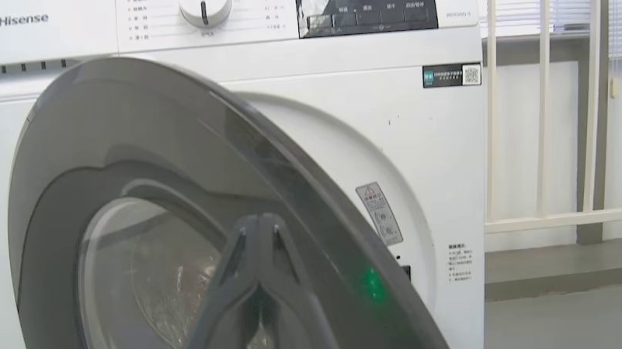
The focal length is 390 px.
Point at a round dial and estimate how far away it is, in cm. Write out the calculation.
Location: (203, 6)
Edges: (179, 9), (231, 9)
Span in pixels = 231 - 179 = 52 px
Actual span: about 5.4 cm
Distance = focal length * actual span / span in pixels = 390 * 5.4 / 52 = 40.5 cm
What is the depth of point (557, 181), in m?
1.358
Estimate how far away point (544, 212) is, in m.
1.323
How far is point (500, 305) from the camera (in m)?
1.208
